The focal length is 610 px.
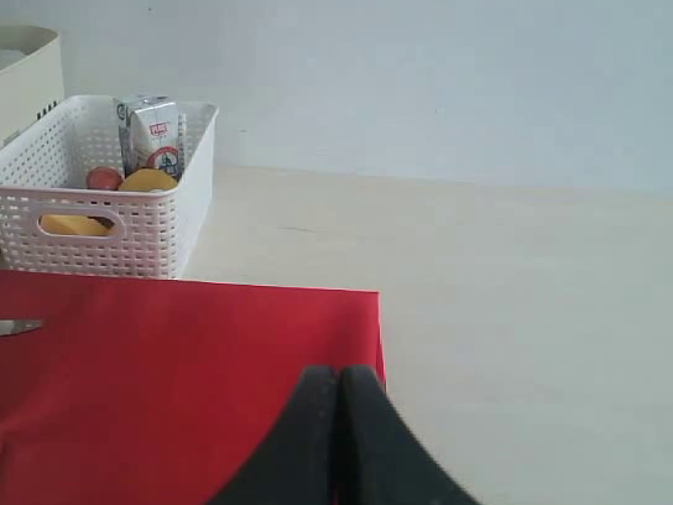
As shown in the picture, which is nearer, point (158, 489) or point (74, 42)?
point (158, 489)

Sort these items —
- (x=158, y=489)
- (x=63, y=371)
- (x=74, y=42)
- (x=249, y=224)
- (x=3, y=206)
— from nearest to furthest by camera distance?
(x=158, y=489) → (x=63, y=371) → (x=3, y=206) → (x=249, y=224) → (x=74, y=42)

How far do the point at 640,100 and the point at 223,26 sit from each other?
17.21 inches

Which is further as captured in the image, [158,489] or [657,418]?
[657,418]

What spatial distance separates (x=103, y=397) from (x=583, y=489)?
0.28 metres

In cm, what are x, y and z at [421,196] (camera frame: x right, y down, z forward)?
(9.2, -6.1, 65.8)

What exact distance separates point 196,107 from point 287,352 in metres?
0.30

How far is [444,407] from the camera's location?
39.0cm

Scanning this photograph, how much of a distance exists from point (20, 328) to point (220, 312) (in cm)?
13.4

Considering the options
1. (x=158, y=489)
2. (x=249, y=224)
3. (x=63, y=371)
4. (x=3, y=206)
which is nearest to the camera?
(x=158, y=489)

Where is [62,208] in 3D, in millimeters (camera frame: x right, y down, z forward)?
(-194, -31, 432)

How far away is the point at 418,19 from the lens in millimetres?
606

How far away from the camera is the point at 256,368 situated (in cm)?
39.5

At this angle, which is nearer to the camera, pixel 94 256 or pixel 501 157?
pixel 94 256

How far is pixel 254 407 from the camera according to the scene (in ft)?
1.20

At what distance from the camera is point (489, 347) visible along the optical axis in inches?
17.55

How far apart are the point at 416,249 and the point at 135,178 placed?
0.847 feet

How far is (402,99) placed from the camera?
65.0 cm

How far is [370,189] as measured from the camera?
0.66 m

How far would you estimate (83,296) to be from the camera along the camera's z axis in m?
0.45

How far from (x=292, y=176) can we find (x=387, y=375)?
0.33m

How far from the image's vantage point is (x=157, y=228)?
44.7 cm

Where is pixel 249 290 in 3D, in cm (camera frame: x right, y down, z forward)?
(-6.6, 2.9, 46.2)
